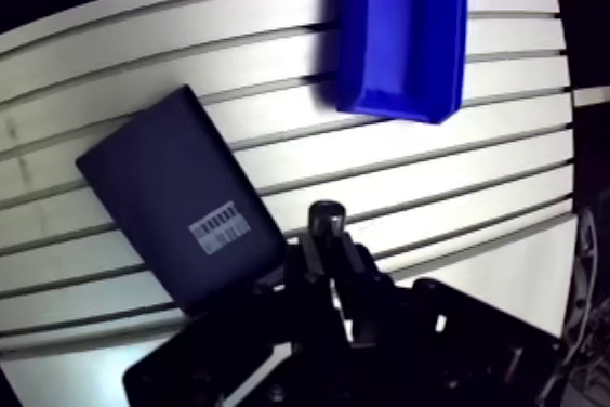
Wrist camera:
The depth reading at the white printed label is 41 cm.
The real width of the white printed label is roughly 5 cm.
